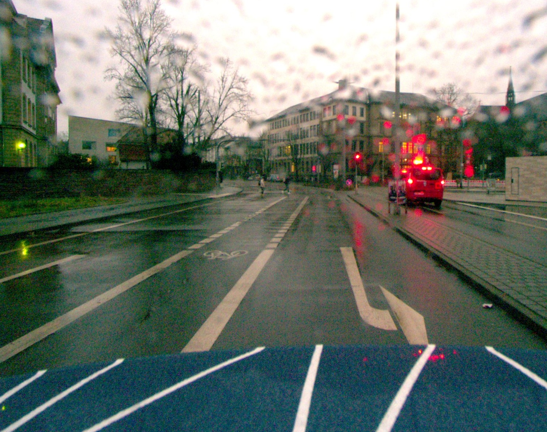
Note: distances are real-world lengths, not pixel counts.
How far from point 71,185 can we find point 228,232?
21.0m

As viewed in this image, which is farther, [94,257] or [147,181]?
[147,181]

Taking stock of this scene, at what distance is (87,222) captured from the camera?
46.2ft

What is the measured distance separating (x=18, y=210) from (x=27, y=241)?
6.69 metres

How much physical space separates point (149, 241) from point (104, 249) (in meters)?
1.17

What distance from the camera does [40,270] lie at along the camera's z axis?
24.2 feet

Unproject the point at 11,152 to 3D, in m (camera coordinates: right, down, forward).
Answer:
(-23.94, -6.19, 34.56)

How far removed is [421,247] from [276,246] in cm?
342

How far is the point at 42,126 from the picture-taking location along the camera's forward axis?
44.8m

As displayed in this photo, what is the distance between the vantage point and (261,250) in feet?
26.4

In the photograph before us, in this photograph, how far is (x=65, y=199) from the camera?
2211 cm

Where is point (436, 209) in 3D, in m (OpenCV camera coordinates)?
(8.22, -0.32, 15.53)

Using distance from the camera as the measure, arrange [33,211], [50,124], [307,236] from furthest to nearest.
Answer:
1. [50,124]
2. [33,211]
3. [307,236]

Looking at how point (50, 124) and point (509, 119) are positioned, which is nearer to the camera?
point (50, 124)

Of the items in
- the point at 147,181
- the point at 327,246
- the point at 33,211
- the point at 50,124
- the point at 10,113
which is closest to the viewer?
the point at 327,246

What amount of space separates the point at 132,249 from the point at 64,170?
21.3m

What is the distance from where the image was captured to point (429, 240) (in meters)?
7.53

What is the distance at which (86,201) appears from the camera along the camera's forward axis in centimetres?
2089

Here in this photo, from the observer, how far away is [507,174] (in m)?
19.0

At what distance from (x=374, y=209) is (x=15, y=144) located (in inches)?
1394

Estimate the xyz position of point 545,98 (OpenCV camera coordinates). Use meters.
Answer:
(12.94, -5.49, 13.52)

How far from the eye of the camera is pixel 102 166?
2925 cm
